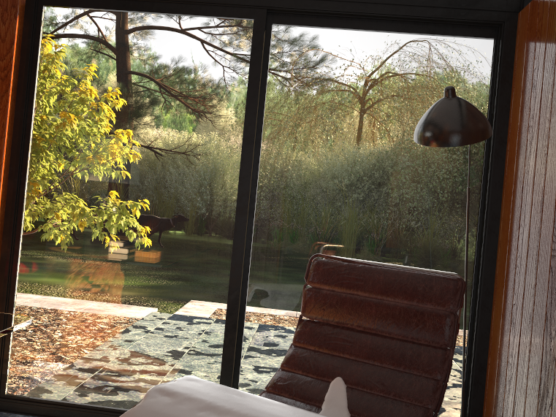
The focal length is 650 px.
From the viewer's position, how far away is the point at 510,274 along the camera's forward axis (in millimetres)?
2594

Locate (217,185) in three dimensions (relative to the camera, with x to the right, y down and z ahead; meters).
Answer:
(-0.27, -0.10, 2.88)

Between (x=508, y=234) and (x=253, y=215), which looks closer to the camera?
(x=508, y=234)

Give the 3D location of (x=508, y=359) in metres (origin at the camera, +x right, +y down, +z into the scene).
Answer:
(0.88, 0.58, 2.52)

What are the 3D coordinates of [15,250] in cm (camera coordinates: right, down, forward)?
(-120, 19, 293)

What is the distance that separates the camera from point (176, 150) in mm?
2893

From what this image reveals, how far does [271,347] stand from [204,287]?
40cm

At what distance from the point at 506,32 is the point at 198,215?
1548mm

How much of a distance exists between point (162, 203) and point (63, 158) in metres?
0.50

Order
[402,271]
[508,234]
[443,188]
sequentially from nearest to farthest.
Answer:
[402,271], [508,234], [443,188]

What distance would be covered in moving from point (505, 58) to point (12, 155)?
223 centimetres

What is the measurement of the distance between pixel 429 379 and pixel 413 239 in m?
0.88

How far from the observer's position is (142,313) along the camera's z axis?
290cm

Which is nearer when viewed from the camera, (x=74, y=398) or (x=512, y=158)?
(x=512, y=158)

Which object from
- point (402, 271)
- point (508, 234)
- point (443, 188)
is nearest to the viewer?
point (402, 271)

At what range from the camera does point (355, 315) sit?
2.31 meters

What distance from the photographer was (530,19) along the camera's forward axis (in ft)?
8.57

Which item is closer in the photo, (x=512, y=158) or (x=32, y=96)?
(x=512, y=158)

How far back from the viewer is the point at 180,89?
2.89 m

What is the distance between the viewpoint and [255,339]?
2.92m

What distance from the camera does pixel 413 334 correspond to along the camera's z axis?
2194mm

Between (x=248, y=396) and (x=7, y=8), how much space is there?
84.1 inches

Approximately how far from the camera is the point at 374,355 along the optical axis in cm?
222
